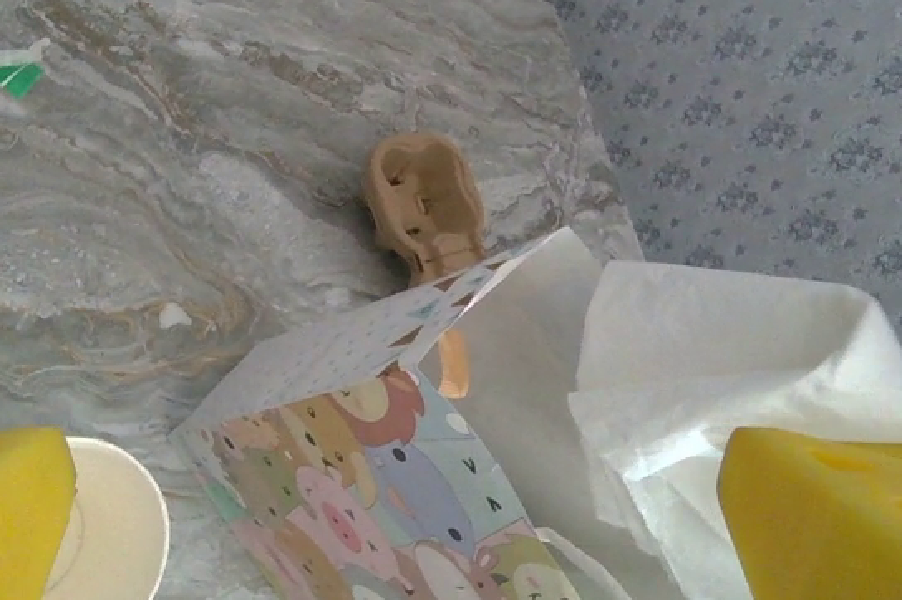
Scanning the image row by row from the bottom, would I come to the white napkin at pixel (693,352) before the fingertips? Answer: No.
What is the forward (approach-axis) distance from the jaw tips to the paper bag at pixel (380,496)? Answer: Looks like 11.8cm.
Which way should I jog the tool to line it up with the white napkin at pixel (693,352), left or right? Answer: Right.
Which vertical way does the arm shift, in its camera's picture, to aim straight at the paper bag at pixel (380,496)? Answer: Move down in the image.
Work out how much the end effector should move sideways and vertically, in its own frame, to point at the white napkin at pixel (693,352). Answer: It's 9.7cm right and 5.7cm down.
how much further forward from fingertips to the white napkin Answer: Around 10.2cm to go.
